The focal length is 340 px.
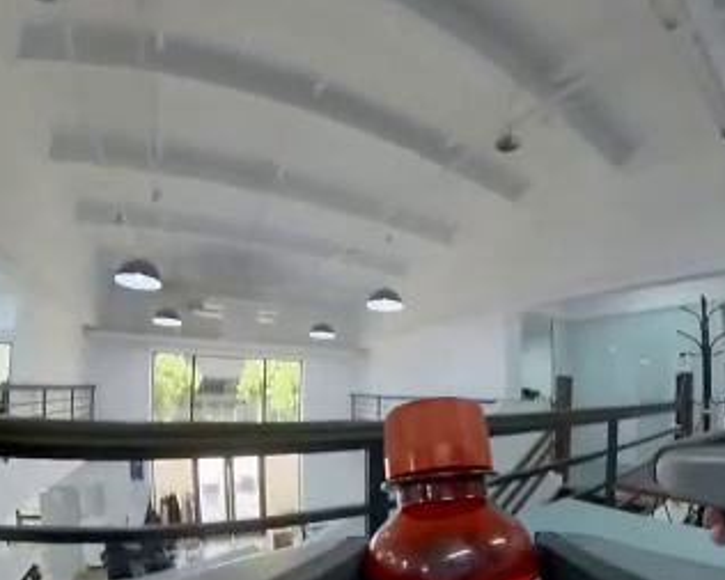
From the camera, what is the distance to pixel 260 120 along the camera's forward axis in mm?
3865

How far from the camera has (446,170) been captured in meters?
4.221

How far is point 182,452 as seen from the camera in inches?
27.09

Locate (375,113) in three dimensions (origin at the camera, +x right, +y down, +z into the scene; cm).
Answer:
(7.0, -188.5, 371.5)

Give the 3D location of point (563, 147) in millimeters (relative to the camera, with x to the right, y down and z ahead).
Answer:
(2170, -1758, 3557)

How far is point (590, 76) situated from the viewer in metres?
2.490

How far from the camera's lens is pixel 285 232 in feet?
19.769

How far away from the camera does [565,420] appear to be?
124.0cm

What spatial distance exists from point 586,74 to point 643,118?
0.895 metres

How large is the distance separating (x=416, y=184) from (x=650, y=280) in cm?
322.1

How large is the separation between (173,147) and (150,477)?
19.256ft

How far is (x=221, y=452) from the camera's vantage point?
28.53 inches

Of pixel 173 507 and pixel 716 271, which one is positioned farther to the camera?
pixel 173 507

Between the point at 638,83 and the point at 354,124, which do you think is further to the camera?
the point at 354,124

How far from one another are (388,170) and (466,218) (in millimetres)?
1657

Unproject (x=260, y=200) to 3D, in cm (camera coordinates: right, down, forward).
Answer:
(-145.5, -128.2, 515.3)

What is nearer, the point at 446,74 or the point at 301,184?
the point at 446,74

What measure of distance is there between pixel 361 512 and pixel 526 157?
425.0 cm

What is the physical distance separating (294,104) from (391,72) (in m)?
0.943

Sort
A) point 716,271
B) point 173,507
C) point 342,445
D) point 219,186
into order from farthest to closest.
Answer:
point 173,507, point 219,186, point 716,271, point 342,445

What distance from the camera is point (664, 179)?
299.0cm

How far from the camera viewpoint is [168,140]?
4.123 m

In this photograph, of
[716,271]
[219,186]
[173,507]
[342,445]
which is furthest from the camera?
[173,507]
